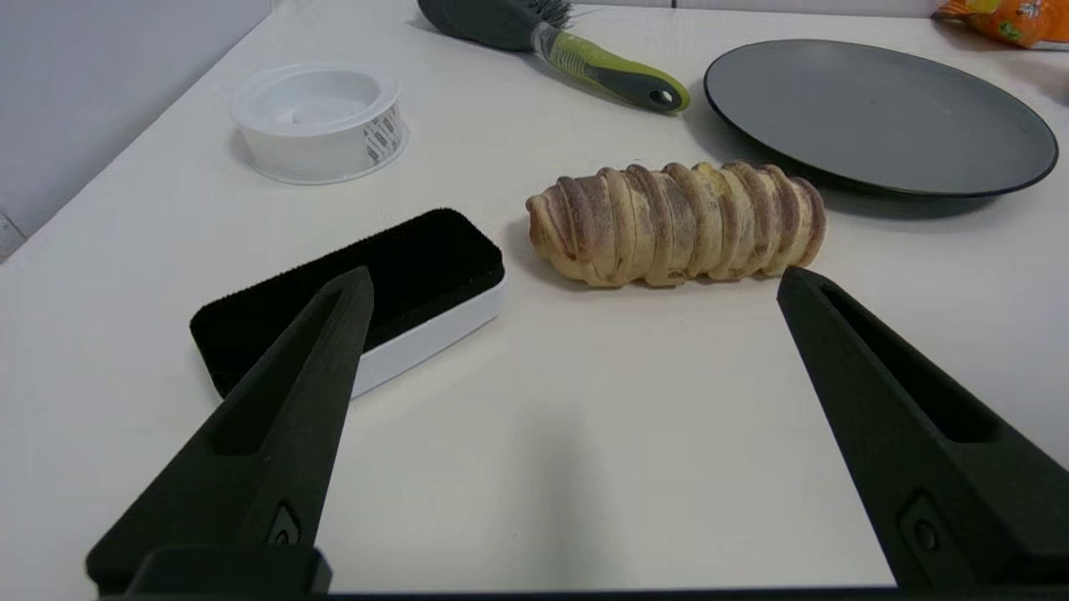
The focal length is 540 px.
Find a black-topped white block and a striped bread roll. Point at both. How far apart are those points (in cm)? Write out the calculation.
Black-topped white block: at (417, 270), depth ~ 22.7 cm
Striped bread roll: at (677, 222), depth ~ 24.8 cm
Gap across the image ~ 11.7 cm
Depth gap = 24.8 - 22.7 = 2.1 cm
Distance = sqrt(gap across the image**2 + depth gap**2) = sqrt(11.7**2 + 2.1**2) = 11.9 cm
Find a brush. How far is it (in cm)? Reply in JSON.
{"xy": [554, 51], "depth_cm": 42.5}
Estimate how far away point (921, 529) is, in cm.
7.7
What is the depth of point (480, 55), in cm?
47.4
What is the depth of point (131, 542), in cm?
6.1
